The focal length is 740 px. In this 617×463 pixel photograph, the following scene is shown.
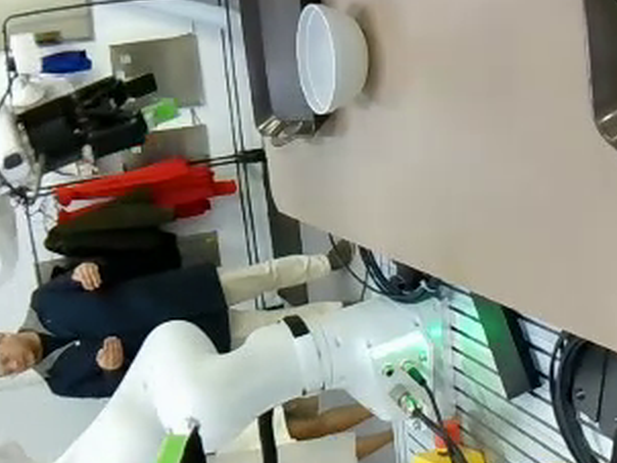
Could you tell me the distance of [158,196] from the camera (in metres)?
3.835

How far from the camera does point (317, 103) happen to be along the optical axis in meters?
0.745

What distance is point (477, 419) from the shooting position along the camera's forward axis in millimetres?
927

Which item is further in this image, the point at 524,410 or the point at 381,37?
the point at 524,410

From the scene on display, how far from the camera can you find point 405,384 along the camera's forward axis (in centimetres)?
100.0

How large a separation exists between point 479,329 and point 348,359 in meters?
0.198

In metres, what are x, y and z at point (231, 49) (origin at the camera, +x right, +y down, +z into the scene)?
(-0.413, -0.951, 3.813)

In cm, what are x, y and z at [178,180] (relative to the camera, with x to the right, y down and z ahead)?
(-68.3, -26.7, 385.3)

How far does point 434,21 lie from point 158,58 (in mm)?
3342

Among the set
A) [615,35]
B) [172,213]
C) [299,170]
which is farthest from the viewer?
[172,213]

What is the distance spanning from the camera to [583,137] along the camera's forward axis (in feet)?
1.435

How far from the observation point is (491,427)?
90.0 cm

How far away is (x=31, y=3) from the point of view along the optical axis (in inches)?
137.89

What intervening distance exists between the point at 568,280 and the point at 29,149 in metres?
0.547

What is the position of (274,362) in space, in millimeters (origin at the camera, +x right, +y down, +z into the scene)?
(-47, 174, 983)

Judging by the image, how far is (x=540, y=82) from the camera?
0.469m

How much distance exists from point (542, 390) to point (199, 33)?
3.320m

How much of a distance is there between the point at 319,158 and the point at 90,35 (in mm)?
3062

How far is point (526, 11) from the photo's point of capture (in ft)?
1.535

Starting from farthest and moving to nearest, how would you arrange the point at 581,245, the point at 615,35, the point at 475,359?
the point at 475,359 > the point at 581,245 > the point at 615,35

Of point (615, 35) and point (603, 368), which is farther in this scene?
point (603, 368)

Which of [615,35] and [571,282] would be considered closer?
[615,35]

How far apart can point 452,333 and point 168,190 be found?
3.054 meters
